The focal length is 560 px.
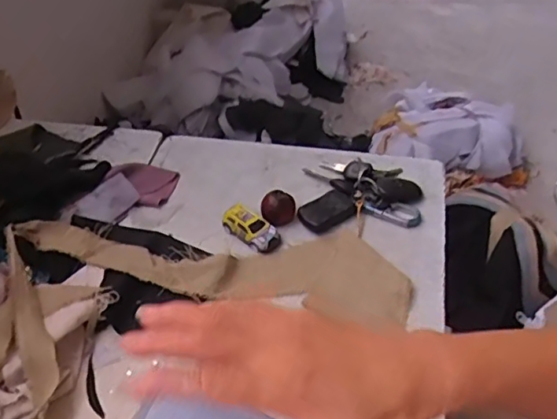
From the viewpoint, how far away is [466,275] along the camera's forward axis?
1.007m

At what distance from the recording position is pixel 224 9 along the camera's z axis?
4.886 ft

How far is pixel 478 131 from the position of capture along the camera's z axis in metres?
1.168

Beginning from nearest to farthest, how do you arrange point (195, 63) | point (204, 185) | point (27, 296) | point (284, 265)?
point (27, 296) → point (284, 265) → point (204, 185) → point (195, 63)

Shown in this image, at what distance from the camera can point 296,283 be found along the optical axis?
53.1 cm

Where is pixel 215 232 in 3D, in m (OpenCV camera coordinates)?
(-0.064, 0.024, 0.579)

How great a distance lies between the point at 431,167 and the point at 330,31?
92.0cm

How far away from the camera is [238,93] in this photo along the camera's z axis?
127.2 centimetres

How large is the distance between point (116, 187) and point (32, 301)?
16.2 centimetres

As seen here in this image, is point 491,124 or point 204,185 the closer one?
point 204,185

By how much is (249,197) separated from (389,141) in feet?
2.169

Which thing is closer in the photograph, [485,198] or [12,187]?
[12,187]

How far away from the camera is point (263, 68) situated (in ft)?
4.239

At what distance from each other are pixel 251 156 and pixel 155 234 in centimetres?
15.6

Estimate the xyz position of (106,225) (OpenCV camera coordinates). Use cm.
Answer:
(-17.8, 1.7, 58.3)

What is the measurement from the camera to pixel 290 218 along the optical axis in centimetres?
57.8

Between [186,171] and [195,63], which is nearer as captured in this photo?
[186,171]

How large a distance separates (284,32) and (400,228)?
1003 mm

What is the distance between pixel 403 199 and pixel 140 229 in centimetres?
27.5

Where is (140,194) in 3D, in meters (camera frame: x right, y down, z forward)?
(-0.150, -0.016, 0.612)

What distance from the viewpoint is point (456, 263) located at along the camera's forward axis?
3.290 ft

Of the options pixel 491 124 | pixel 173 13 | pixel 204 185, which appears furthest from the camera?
pixel 173 13

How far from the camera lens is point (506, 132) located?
3.890ft
